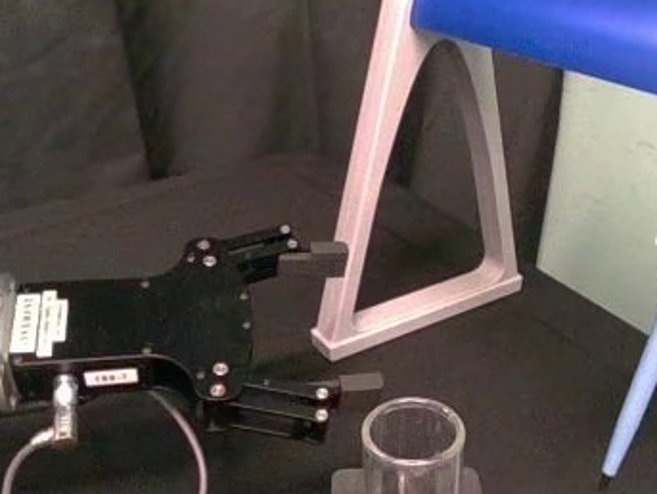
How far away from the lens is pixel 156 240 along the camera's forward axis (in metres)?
0.663

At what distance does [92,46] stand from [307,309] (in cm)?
33.6

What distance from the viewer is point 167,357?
31.0 cm

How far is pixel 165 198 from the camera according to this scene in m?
0.737

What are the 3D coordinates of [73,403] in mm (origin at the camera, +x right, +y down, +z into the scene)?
(-101, 62, 300)

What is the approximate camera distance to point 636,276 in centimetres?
91.3

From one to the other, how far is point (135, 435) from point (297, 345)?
0.126m

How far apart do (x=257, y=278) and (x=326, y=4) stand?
486 millimetres

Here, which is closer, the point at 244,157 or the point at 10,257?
the point at 10,257

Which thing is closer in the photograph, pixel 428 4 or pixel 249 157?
pixel 428 4

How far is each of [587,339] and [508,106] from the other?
18.02 inches

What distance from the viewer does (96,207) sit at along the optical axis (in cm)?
72.2

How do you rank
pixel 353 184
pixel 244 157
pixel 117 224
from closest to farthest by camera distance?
pixel 353 184 → pixel 117 224 → pixel 244 157

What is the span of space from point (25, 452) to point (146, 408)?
6.19 inches

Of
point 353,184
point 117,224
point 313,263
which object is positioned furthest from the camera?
point 117,224

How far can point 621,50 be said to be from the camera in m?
0.312

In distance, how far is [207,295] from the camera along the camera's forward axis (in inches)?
13.19

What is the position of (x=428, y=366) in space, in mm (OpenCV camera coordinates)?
(65, 78, 491)

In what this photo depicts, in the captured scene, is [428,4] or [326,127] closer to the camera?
[428,4]

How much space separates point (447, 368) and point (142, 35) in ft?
1.471

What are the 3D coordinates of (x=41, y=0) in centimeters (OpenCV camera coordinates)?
(-24.7, -21.2, 65.4)

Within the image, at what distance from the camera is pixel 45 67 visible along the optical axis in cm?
68.1

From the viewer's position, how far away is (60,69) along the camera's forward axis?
689mm
